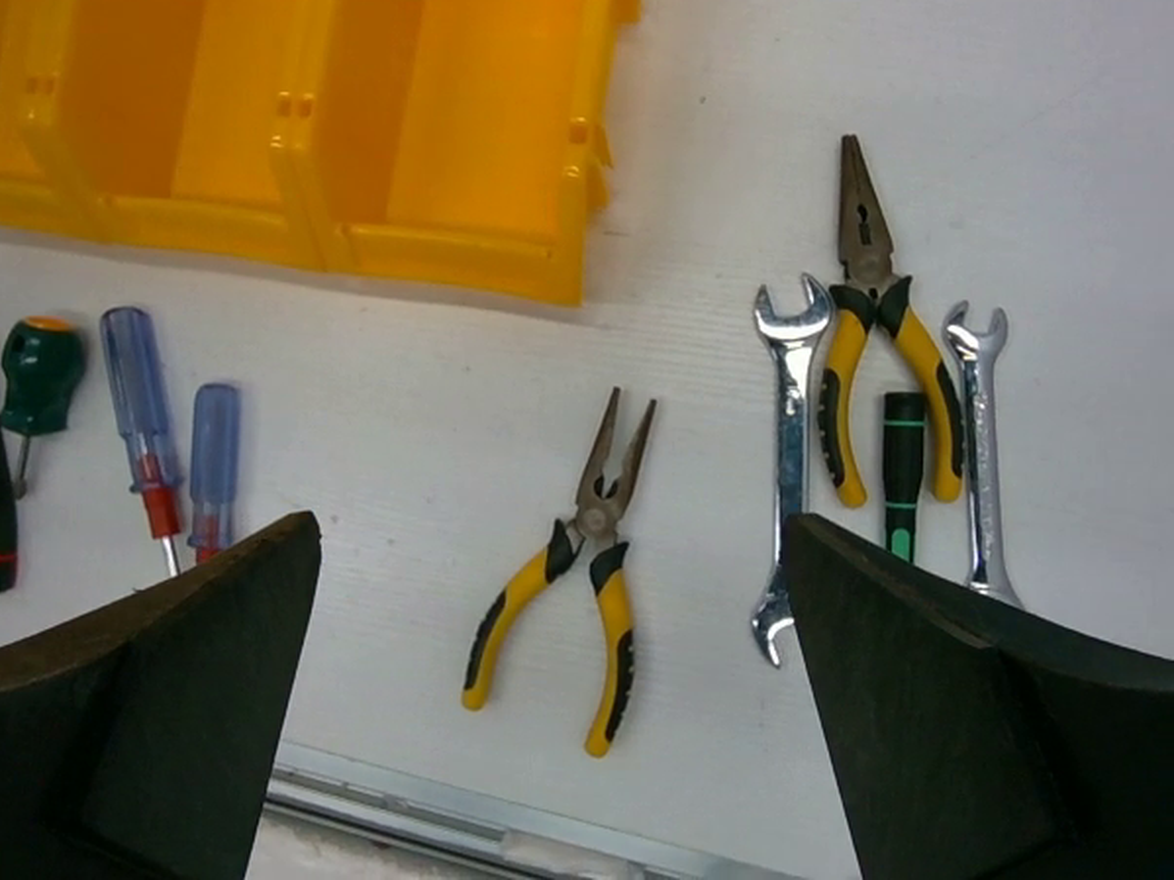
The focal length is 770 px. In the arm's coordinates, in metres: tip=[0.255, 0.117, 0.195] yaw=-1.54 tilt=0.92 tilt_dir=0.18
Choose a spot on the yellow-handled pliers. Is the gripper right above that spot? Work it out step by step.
Yellow-handled pliers: at (616, 620)
Where the gripper would land: (635, 496)
Error right in the image ≈ -0.009 m
Error up in the image ≈ -0.055 m
Image right, in the arm's axes = (cos(yaw), sin(yaw)) = (cos(-1.54), sin(-1.54)) = (0.031, -1.000)
Image up, in the arm's axes = (-sin(yaw), cos(yaw)) = (1.000, 0.031)
Move = error right × image right + error up × image up = -0.009 × (0.031, -1.000) + (-0.055) × (1.000, 0.031) = (-0.055, 0.007) m
New position = tip + move = (0.255, 0.117) + (-0.055, 0.007) = (0.200, 0.124) m
Length of the move = √((-0.055)² + 0.007²) = 0.055 m
Lined up (within 0.02 m)? 0.055 ≥ 0.02, so no
